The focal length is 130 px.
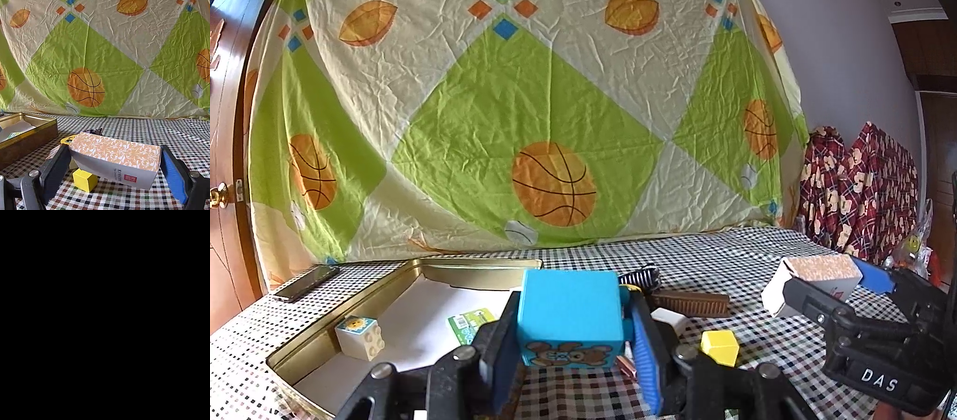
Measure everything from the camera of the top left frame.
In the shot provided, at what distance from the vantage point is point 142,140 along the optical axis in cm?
35.1

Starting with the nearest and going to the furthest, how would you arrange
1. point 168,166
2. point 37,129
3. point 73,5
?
1. point 168,166
2. point 37,129
3. point 73,5

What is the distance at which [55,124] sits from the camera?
1.181ft

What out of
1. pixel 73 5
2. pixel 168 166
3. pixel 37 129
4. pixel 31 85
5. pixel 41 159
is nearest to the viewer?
pixel 168 166

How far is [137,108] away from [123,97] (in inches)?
3.01

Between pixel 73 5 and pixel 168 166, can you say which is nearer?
pixel 168 166

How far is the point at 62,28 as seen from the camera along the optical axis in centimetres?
49.0

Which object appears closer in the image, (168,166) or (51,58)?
(168,166)

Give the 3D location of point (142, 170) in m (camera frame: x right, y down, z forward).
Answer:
(0.027, 0.047, 0.086)

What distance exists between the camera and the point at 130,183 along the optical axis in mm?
104

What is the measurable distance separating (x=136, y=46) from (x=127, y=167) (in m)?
0.49

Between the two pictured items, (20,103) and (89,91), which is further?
(20,103)

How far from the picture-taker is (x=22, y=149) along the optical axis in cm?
24.5

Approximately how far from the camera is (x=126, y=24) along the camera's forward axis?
47.2cm

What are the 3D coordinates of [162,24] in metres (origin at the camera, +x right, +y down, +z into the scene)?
(0.239, -0.347, 0.458)

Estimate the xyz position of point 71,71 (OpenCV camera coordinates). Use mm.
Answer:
(-135, -137, 520)

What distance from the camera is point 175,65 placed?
482 millimetres

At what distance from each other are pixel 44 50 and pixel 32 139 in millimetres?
406

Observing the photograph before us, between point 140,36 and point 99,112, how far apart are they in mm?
353

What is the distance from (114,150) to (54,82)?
50.3 cm

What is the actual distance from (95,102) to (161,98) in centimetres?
26.7

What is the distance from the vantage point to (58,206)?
0.439ft

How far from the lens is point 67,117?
55.7 centimetres
